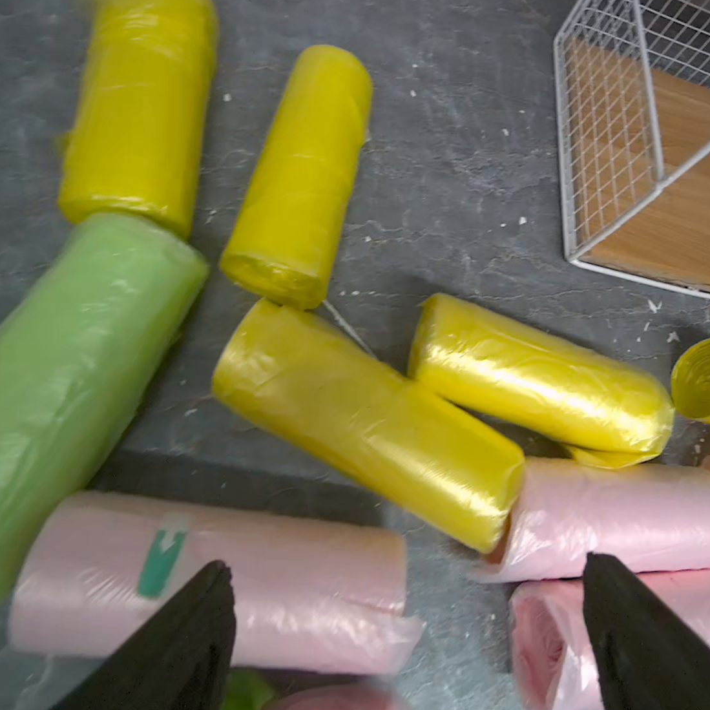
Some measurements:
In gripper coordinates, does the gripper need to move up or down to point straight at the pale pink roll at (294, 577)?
down
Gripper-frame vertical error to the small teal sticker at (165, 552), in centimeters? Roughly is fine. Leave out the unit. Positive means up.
-4
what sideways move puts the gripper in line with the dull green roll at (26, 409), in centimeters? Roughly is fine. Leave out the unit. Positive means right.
-14
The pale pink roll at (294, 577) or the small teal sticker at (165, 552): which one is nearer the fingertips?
pale pink roll
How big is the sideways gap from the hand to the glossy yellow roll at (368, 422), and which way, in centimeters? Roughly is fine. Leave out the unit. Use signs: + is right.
-2
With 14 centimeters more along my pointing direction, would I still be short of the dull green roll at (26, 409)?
nope
